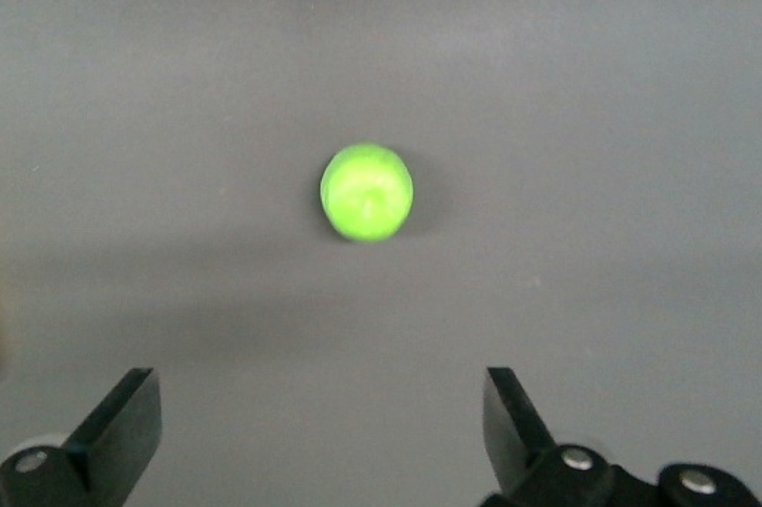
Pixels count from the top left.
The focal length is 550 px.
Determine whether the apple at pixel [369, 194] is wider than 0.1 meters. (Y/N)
N.
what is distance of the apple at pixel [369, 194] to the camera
About 421 millimeters.
